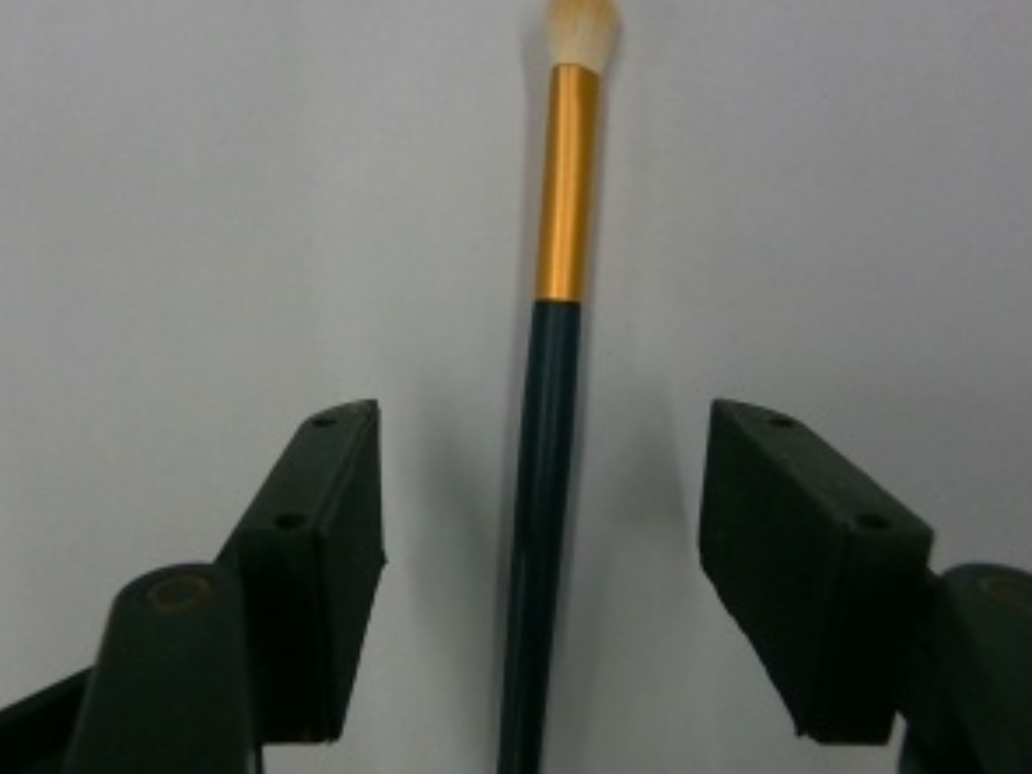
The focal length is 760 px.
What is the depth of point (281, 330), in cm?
12.7
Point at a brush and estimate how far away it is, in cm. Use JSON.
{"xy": [578, 29], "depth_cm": 11.9}
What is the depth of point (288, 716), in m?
0.067
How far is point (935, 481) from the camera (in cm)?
11.4
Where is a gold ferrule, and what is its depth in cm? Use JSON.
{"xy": [571, 82], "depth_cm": 11.8}
